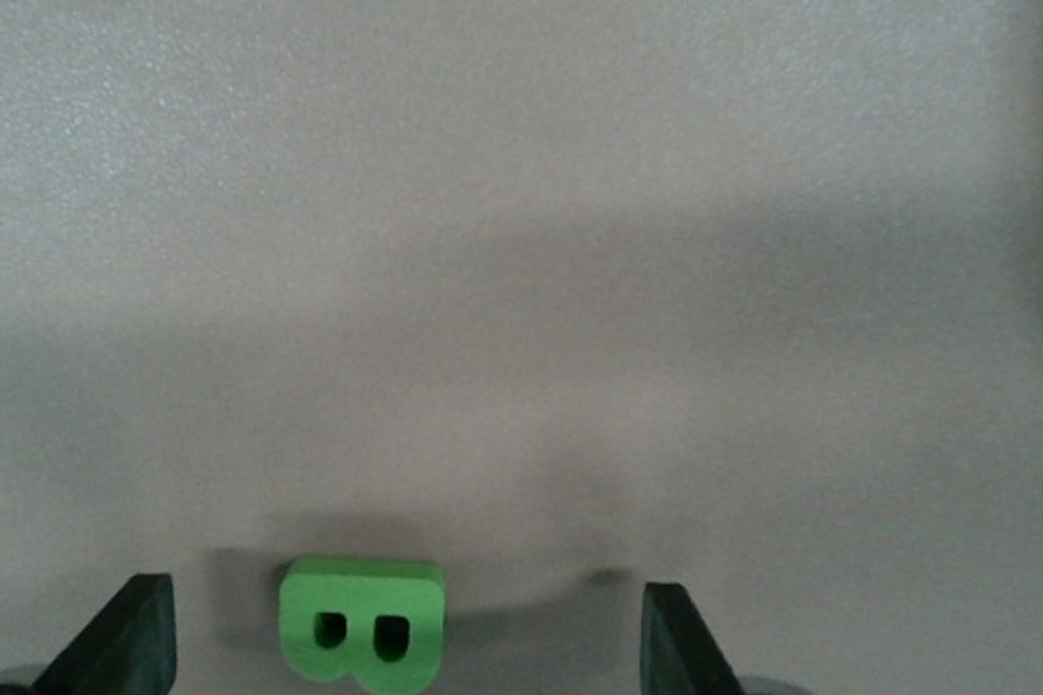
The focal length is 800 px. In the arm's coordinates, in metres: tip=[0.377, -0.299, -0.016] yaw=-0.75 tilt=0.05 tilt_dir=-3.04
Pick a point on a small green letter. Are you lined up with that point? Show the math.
Small green letter: pixel (363, 618)
Going straight down, the gripper lands at: (409, 618)
Error right in the picture: about -0.005 m
Error up in the picture: about 0.010 m
Picture right, in the arm's axes = (cos(yaw), sin(yaw)) = (cos(-0.75), sin(-0.75)) = (0.732, -0.682)
Picture up, in the arm's axes = (-sin(yaw), cos(yaw)) = (0.682, 0.732)
Move = error right * picture right + error up * picture up = -0.005 * (0.732, -0.682) + 0.010 * (0.682, 0.732) = (0.003, 0.011) m
Goal = tip + move = (0.377, -0.299) + (0.003, 0.011) = (0.380, -0.288) m
Length of the move = sqrt(0.003^2 + 0.011^2) = 0.011 m
Lined up (within 0.02 m)? 0.011 < 0.02, so yes
